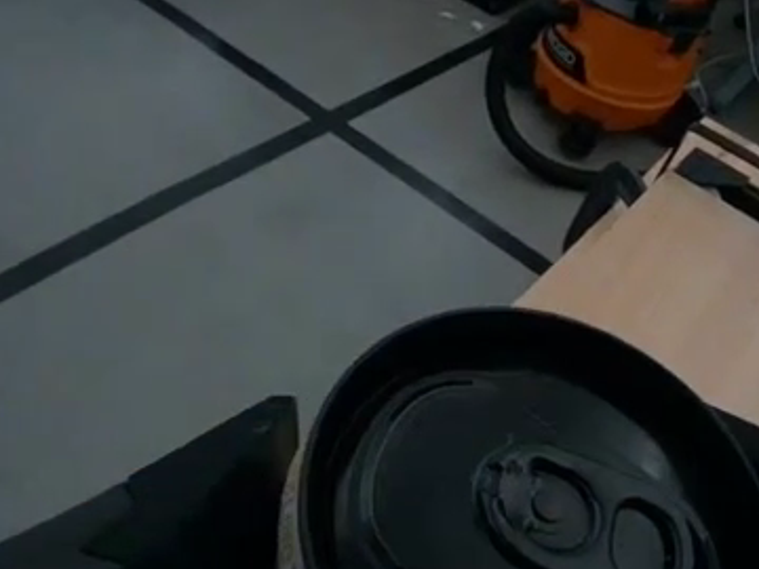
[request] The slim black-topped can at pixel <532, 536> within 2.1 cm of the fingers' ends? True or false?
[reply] false
